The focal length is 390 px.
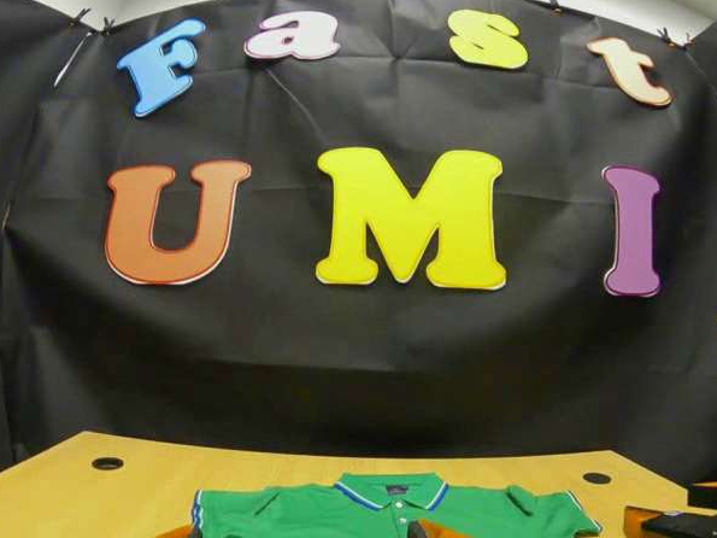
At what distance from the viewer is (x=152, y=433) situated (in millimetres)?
581

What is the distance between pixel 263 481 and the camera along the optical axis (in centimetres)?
43.2

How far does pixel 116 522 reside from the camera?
0.889 feet

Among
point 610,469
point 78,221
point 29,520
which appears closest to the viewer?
point 29,520

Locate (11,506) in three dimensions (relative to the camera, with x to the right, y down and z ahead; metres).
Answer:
(-0.406, 0.294, 0.227)

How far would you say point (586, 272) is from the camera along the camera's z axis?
2.048 feet

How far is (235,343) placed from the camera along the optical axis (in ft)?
1.961

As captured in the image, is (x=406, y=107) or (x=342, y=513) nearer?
(x=342, y=513)

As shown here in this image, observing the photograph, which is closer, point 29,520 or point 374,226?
point 29,520

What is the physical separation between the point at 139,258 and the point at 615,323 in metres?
0.897

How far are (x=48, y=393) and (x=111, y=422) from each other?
17.8 centimetres

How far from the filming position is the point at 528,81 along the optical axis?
681mm

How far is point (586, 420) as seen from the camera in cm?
60.4

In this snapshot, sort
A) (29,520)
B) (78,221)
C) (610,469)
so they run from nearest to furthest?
(29,520)
(610,469)
(78,221)

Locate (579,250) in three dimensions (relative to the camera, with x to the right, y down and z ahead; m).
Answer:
(0.402, -0.057, 0.627)

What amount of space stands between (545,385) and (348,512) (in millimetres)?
432

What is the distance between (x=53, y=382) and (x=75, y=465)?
308 millimetres

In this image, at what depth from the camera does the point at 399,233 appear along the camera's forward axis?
0.631 m

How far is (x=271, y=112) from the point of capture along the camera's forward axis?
2.182ft

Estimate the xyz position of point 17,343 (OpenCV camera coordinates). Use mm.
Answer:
(-735, 142, 584)

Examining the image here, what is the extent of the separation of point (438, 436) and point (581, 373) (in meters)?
0.305

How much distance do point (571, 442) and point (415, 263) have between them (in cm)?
49.4

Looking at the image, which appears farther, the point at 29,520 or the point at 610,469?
the point at 610,469
